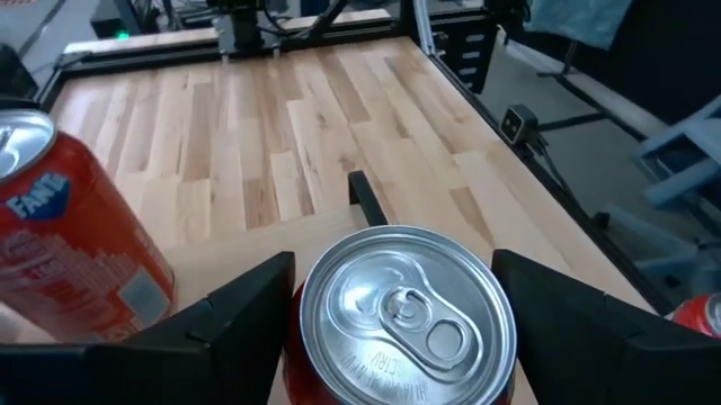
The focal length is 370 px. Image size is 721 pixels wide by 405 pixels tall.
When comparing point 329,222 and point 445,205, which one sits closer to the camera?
point 329,222

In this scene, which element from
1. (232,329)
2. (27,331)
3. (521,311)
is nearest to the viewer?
(232,329)

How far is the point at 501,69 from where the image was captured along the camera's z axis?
8.342 ft

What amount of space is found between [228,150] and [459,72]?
656 millimetres

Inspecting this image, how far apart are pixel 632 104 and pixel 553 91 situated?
0.44 metres

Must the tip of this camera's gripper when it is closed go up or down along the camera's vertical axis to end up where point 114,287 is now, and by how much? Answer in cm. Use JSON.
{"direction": "down", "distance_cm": 2.1}

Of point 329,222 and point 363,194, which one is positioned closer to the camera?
point 363,194

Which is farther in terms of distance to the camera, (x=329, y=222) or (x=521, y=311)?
(x=329, y=222)

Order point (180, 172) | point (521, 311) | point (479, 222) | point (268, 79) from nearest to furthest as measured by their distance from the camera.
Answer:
1. point (521, 311)
2. point (479, 222)
3. point (180, 172)
4. point (268, 79)

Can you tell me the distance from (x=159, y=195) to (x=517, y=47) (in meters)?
2.94

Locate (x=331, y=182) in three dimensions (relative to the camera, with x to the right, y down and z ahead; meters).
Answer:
(-0.044, -0.032, 0.516)

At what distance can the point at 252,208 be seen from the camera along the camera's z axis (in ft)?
1.58

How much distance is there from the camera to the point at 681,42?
71.49 inches

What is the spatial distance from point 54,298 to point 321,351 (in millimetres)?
150

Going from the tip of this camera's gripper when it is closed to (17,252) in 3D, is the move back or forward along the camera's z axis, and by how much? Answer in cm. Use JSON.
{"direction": "forward", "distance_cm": 3.0}

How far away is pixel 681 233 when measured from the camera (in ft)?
4.67

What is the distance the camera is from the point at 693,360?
47mm

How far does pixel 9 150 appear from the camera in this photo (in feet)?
0.46

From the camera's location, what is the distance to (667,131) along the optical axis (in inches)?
40.34

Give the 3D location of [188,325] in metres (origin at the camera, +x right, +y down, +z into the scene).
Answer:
(-0.030, 0.021, 0.063)

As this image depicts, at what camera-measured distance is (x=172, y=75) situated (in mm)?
731

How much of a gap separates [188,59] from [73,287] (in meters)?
0.73

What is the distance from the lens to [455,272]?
9.8cm

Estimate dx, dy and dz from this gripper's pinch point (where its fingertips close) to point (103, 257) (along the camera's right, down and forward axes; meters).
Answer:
(-0.130, 0.005, 0.057)

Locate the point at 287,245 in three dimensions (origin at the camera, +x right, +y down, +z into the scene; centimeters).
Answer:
(-5.4, 2.9, 26.0)

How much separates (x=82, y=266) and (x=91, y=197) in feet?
0.10

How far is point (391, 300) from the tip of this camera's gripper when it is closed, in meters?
0.02
